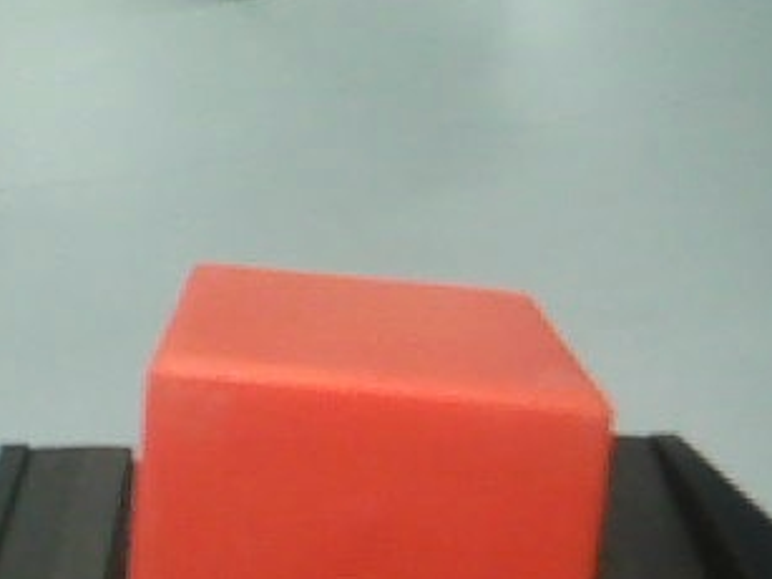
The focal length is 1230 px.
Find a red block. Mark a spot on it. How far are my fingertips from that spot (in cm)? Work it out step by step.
Where the fingertips would meet: at (333, 490), depth ≈ 12.0 cm
Red block: at (373, 469), depth ≈ 9.0 cm
Ahead = object depth − fingertip depth = 9.0 − 12.0 = -3.0 cm
Right of the fingertips ≈ 0.3 cm
Down from the fingertips ≈ -0.9 cm
Straight-line distance = √(ahead² + right² + down²) = √((-3.0)² + 0.3² + (-0.9)²) = 3.1 cm
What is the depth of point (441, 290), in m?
0.123
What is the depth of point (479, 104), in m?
1.668
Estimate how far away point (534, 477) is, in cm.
8.9
